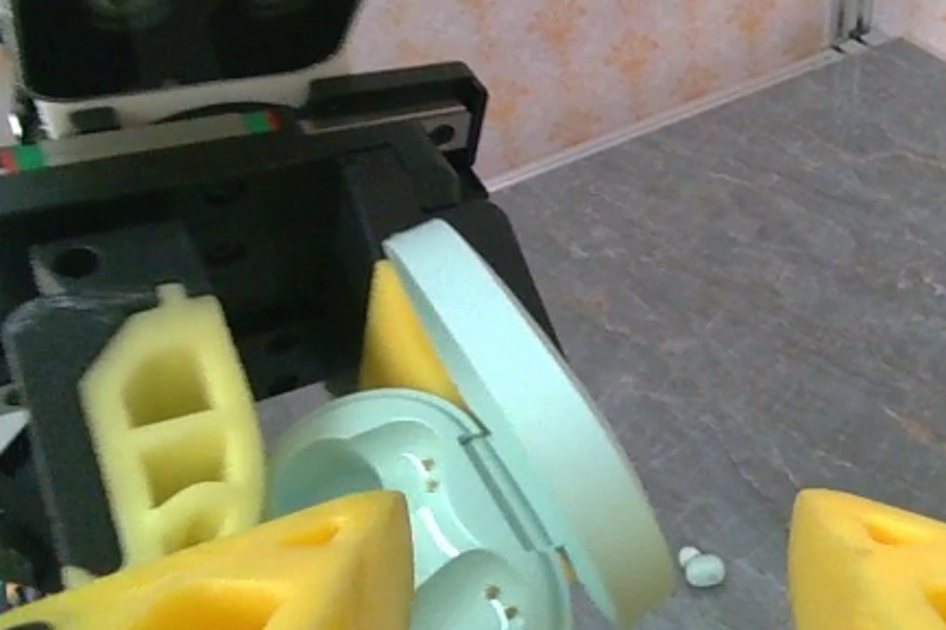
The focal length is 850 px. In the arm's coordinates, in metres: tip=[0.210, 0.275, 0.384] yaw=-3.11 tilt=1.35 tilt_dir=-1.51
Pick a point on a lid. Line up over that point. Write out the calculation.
Lid: at (550, 434)
Where the gripper would land: (605, 546)
Gap right in the image ≈ -0.006 m
Gap up in the image ≈ 0.010 m
Image right, in the arm's axes = (cos(yaw), sin(yaw)) = (cos(-3.11), sin(-3.11)) = (-1.000, -0.032)
Image up, in the arm's axes = (-sin(yaw), cos(yaw)) = (0.032, -1.000)
Move = gap right * image right + gap up * image up = -0.006 * (-1.000, -0.032) + 0.010 * (0.032, -1.000) = (0.006, -0.010) m
Goal = tip + move = (0.210, 0.275) + (0.006, -0.010) = (0.216, 0.265) m
Distance to move = sqrt(0.006^2 + (-0.010)^2) = 0.012 m
Lined up before moving (within 0.02 m)? 0.012 < 0.02, so yes
